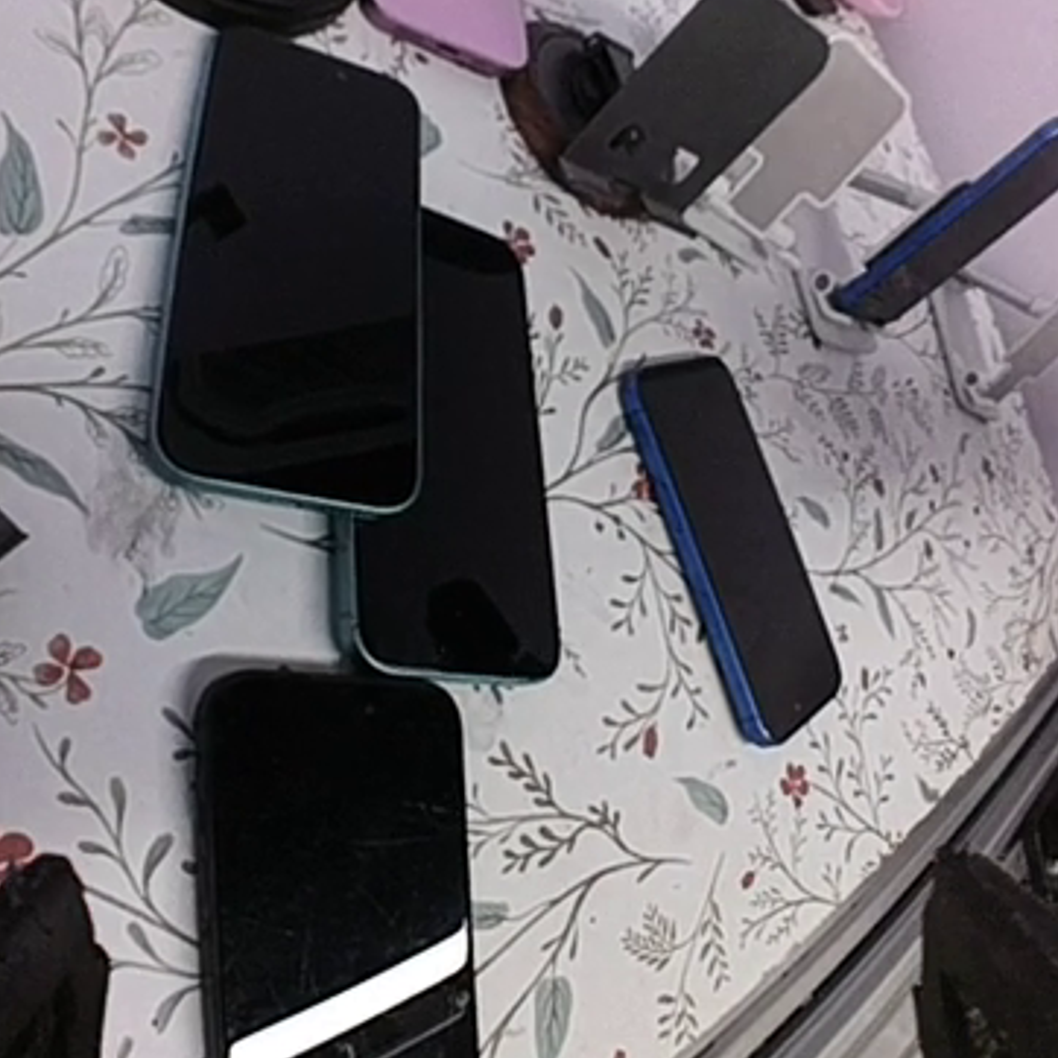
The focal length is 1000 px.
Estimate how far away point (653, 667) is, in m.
0.320
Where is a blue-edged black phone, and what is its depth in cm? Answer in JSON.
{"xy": [685, 416], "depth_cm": 36.7}
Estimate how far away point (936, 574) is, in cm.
49.6
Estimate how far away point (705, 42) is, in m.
0.326
